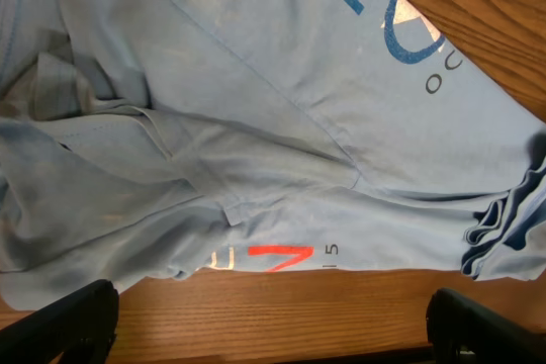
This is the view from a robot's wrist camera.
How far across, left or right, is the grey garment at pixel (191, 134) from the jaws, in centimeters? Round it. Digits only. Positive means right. -5
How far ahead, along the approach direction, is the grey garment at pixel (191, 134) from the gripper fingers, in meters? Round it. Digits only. 0.11
